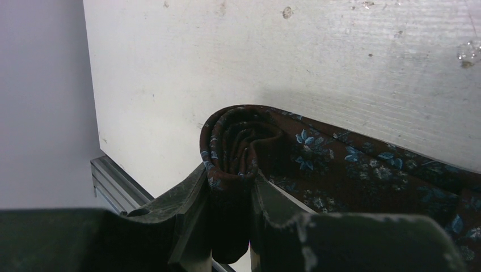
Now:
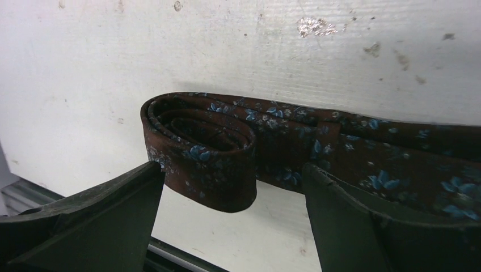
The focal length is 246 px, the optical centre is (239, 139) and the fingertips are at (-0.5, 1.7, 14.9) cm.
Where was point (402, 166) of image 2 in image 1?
out of view
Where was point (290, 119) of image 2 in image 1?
[413, 174]
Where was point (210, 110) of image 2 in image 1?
[299, 137]
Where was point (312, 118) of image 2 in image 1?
[451, 180]
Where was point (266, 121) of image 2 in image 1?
[374, 168]
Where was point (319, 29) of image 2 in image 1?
out of view
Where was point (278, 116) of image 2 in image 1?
[394, 165]
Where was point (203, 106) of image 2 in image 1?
[291, 131]
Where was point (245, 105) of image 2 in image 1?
[349, 141]
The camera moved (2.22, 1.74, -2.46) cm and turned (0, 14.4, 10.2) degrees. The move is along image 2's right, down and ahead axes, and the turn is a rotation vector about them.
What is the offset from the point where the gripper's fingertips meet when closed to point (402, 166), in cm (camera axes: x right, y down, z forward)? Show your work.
Same point in image 1: out of view, so can't triangulate
Depth by eye ≈ 13.7 cm
Right of the camera = (x - centre x) × depth / focal length = (402 - 239) × 13.7 / 246 = 9.1 cm
Down from the camera = (y - centre y) × depth / focal length = (166 - 139) × 13.7 / 246 = 1.5 cm
From the fingertips = (right, down, depth) - fingertips = (9.1, 1.5, 13.7) - (-0.5, 1.7, 14.9) = (9.6, -0.2, -1.2) cm
Between the fingers? no
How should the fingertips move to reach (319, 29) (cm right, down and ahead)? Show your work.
Same point in image 1: out of view, so can't triangulate
Depth by eye ≈ 14.4 cm
Right of the camera = (x - centre x) × depth / focal length = (319 - 239) × 14.4 / 246 = 4.7 cm
Down from the camera = (y - centre y) × depth / focal length = (29 - 139) × 14.4 / 246 = -6.4 cm
From the fingertips = (right, down, depth) - fingertips = (4.7, -6.4, 14.4) - (-0.5, 1.7, 14.9) = (5.2, -8.1, -0.5) cm
Between the fingers? no
